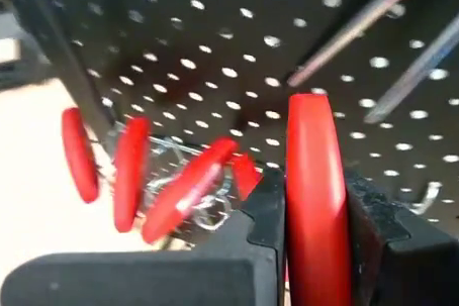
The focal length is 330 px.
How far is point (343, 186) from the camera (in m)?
0.085
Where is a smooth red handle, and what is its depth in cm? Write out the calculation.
Position in the image: (183, 193)
Endpoints: (143, 238), (230, 139)
Span in the image = √((230 − 143)² + (238 − 139)²) = 132 px
Physical span ≈ 7.5 cm
Depth = focal length × physical span / span in the image = 330 × 7.5 / 132 = 18.8 cm
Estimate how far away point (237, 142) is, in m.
0.217
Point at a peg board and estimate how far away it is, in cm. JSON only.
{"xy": [196, 19], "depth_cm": 16.1}
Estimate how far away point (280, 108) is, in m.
0.184
